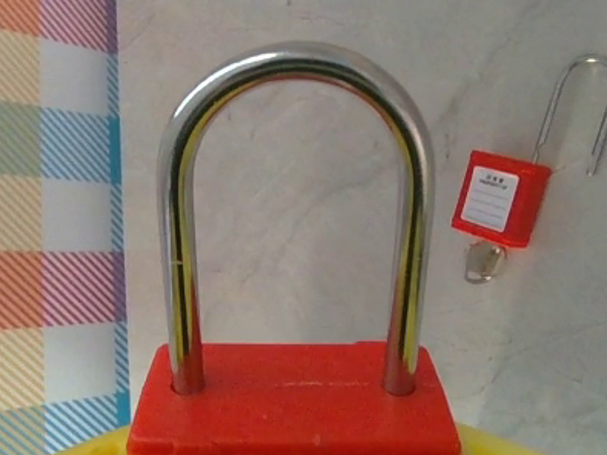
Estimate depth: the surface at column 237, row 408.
It's 7.6 cm away.

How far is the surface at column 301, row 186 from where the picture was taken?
About 46.6 cm.

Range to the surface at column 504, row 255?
Roughly 33.9 cm from the viewpoint.

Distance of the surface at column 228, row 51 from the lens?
The camera is 54.7 cm from the surface at column 228, row 51.

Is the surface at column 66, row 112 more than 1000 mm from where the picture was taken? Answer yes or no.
no

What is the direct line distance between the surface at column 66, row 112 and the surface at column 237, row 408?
Approximately 73.0 cm.

